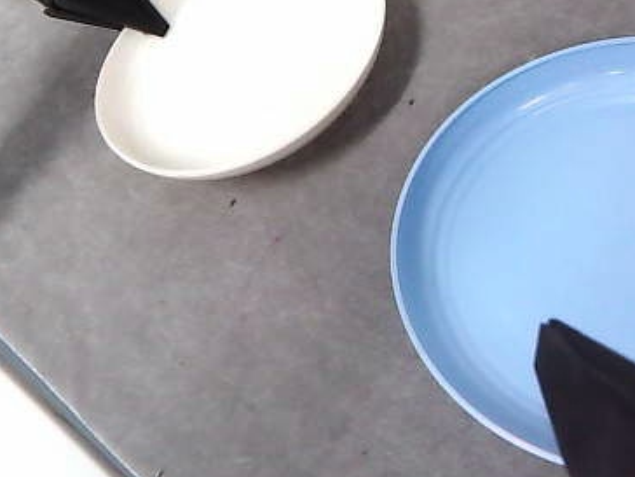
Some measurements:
I'd like the distance from the camera to the blue plate at (604, 191).
Options: 71.7 centimetres | 36.4 centimetres | 141.1 centimetres | 18.5 centimetres
36.4 centimetres

What distance lies between the white plate at (266, 51) and the tips of the gripper?
Options: 19.9 centimetres | 39.7 centimetres | 79.1 centimetres
39.7 centimetres

The blue plate at (604, 191), relative to the gripper: left side or right side?
Options: right | left
right

